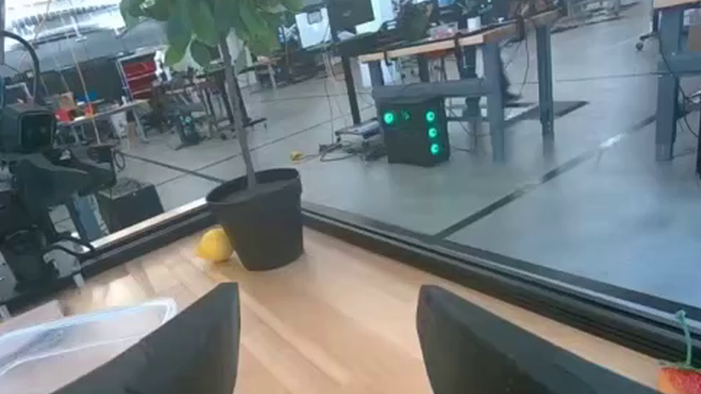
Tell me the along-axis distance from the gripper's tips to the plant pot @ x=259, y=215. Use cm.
42.0 centimetres.
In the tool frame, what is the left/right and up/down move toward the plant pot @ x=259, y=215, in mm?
41 millimetres to the left / 104 millimetres down.
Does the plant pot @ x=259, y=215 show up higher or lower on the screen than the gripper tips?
Higher.
